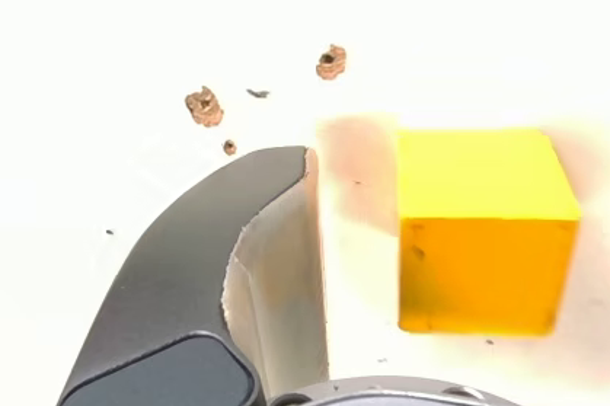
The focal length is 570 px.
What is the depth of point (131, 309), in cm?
7.9
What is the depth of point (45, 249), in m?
0.209
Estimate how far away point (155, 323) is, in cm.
7.7
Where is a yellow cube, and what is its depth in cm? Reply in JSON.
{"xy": [485, 198], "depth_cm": 13.3}
